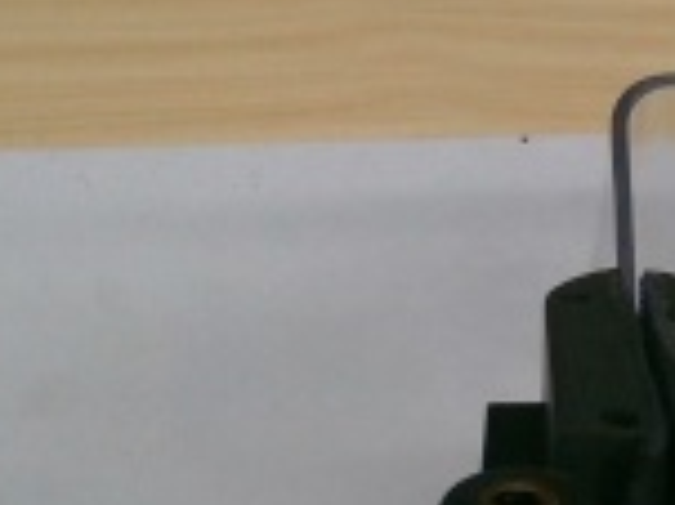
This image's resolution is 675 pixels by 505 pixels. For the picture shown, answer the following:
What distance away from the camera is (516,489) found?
0.07 metres

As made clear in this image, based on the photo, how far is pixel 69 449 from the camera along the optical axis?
0.22 meters

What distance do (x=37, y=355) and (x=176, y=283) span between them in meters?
0.03

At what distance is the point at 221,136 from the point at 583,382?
198 millimetres

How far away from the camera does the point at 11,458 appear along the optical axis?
0.22 m

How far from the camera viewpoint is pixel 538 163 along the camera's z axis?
23.4 cm

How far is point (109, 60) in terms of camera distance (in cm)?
29.3

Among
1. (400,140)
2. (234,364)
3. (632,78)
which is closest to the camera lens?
(234,364)

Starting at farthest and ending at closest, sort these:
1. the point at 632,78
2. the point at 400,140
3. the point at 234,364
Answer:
the point at 632,78 → the point at 400,140 → the point at 234,364

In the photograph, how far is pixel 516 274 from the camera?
0.721ft

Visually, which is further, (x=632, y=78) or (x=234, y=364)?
(x=632, y=78)

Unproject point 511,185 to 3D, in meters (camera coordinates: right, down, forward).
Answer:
(0.042, -0.016, 0.232)

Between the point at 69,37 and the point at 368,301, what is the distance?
0.13 meters

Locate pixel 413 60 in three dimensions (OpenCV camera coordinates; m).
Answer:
(0.022, -0.053, 0.279)

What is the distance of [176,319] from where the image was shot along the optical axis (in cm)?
22.7

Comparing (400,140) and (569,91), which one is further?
(569,91)

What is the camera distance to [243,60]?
287 mm

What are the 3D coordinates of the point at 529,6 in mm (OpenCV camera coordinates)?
(56, -71, 282)

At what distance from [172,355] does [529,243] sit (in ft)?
0.27

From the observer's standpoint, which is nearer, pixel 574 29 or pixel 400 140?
pixel 400 140

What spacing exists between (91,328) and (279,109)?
82 mm

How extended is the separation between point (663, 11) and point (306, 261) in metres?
0.13

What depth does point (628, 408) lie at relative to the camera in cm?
8.3
